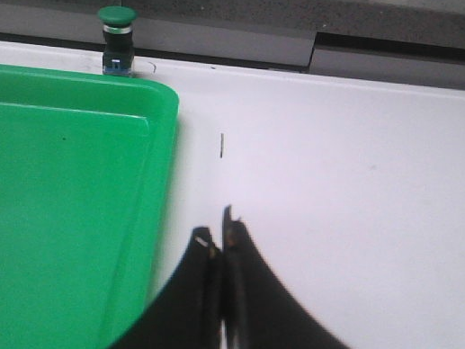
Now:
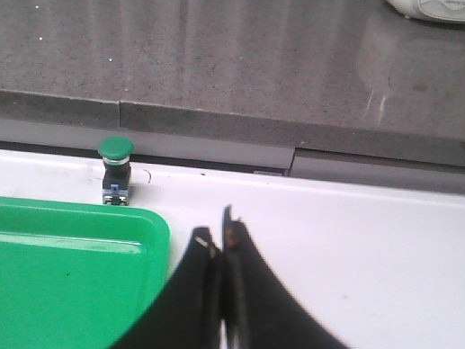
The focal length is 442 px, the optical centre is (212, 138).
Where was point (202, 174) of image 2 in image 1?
[213, 67]
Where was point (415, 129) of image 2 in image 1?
[451, 9]
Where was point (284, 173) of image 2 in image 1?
[302, 70]
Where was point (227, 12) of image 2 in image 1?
out of view
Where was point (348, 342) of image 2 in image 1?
[384, 208]
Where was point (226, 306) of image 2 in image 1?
on the gripper
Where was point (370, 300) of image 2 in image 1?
[406, 174]
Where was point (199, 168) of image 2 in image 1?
[209, 63]
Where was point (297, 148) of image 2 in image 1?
[318, 35]
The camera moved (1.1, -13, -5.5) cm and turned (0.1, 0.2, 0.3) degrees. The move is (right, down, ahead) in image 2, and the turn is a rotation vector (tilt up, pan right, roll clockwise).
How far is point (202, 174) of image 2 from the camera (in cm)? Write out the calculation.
In image 1: (213, 67)
Lens distortion: small
Without the rotation = (213, 67) rotated by (-0.1, -0.2, -0.3) degrees = (211, 68)
Disparity in y = 68 - 174 = -106 px
Pixels from centre = 68 - 138 = -70 px
Depth = (focal length · move down - pixels from centre · move ahead) / disparity = (442 · (-13) - (-70) · (-5.5)) / (-106) = (-5746 - 385) / (-106) = -6131 / (-106) = 57.8 cm
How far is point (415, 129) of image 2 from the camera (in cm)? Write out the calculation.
In image 1: (451, 9)
Lens distortion: small
Without the rotation = (451, 9) rotated by (-0.1, -0.2, -0.3) degrees = (448, 9)
Disparity in y = 9 - 129 = -120 px
Pixels from centre = 9 - 138 = -129 px
Depth = (focal length · move down - pixels from centre · move ahead) / disparity = (442 · (-13) - (-129) · (-5.5)) / (-120) = (-5746 - 709.5) / (-120) = -6455.5 / (-120) = 53.8 cm
